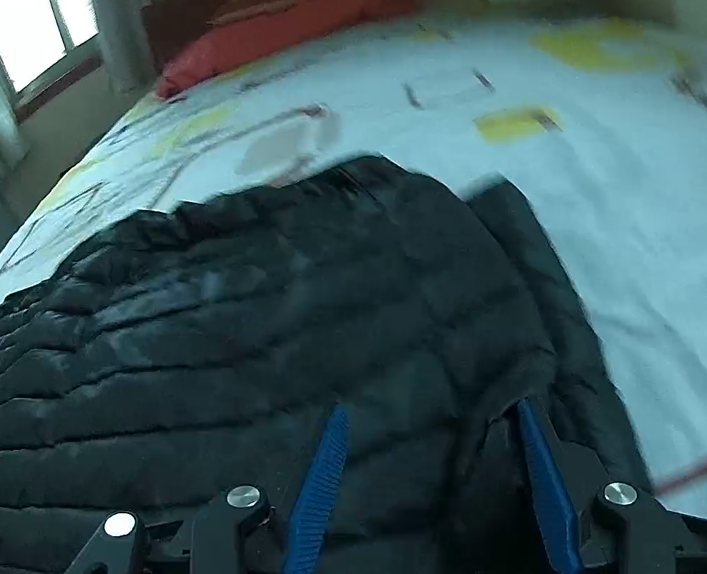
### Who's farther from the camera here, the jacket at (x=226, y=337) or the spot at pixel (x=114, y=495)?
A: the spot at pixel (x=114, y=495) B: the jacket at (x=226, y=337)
B

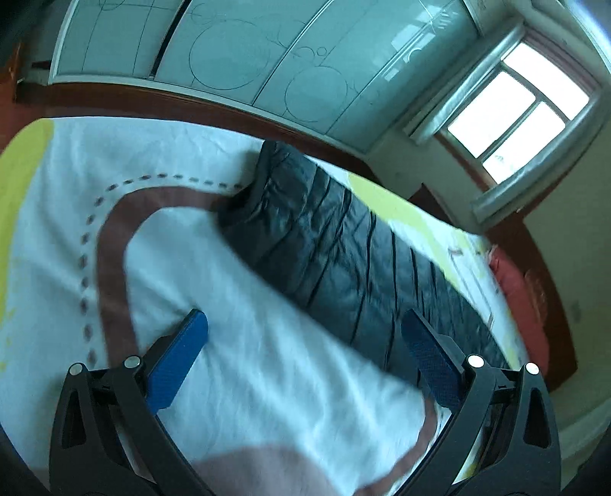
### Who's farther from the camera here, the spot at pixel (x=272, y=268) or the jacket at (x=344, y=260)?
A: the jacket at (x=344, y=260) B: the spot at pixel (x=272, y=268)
A

